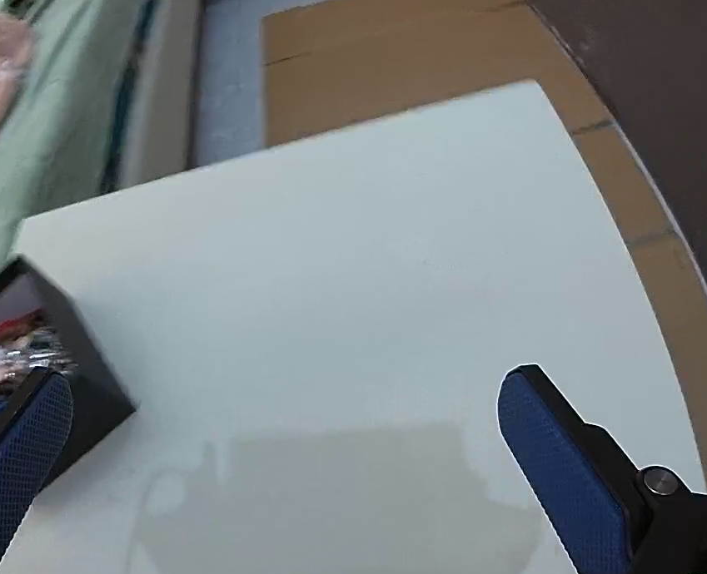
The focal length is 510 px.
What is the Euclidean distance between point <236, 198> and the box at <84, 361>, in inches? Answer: 6.0
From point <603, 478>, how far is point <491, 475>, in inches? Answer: 6.6
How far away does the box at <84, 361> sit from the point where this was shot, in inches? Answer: 10.1
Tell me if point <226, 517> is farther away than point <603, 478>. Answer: Yes
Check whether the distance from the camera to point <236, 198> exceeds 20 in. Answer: No
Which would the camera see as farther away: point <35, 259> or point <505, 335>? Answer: point <35, 259>
